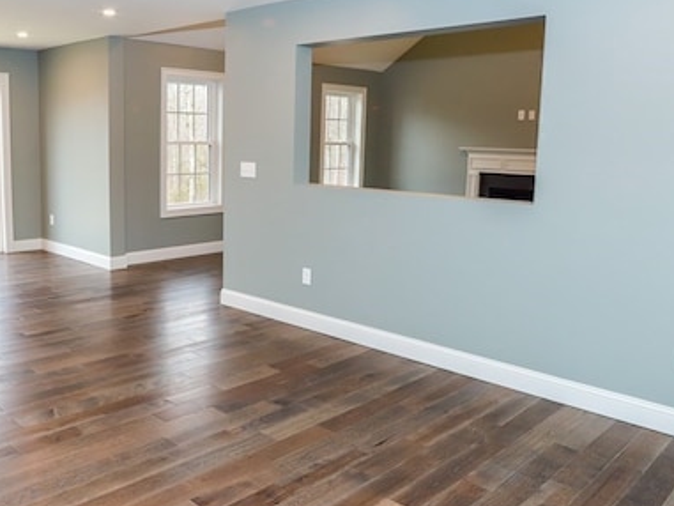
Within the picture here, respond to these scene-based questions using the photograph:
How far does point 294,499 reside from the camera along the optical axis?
8.74 feet

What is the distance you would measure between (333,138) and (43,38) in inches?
144

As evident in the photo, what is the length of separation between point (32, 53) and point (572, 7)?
6.24m

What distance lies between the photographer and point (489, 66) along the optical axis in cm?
778

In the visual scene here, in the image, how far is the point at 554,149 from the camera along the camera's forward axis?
373cm

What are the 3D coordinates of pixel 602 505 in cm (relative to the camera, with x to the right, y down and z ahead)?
(104, 101, 283)

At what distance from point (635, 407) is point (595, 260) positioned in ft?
2.53

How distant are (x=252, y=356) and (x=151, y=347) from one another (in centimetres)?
71

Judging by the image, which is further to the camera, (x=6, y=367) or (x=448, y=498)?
(x=6, y=367)

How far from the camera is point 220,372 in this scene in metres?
3.98

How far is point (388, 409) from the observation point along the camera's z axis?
361 centimetres

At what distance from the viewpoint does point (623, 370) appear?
3.65 meters

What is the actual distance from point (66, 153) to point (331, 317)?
416 centimetres

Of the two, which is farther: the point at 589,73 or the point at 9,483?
the point at 589,73

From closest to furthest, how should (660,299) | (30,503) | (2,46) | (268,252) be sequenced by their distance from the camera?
(30,503) → (660,299) → (268,252) → (2,46)

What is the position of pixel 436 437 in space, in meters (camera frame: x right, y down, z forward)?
(0.47, 0.90, 3.31)

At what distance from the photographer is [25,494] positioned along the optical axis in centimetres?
251

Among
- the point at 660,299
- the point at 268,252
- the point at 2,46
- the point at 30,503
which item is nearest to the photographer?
the point at 30,503

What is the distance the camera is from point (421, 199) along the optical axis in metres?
4.29

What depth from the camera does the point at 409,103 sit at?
27.8ft

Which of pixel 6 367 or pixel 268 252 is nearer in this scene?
pixel 6 367

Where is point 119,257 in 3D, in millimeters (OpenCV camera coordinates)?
(-2343, 52, 6777)

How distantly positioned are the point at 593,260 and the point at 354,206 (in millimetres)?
1596
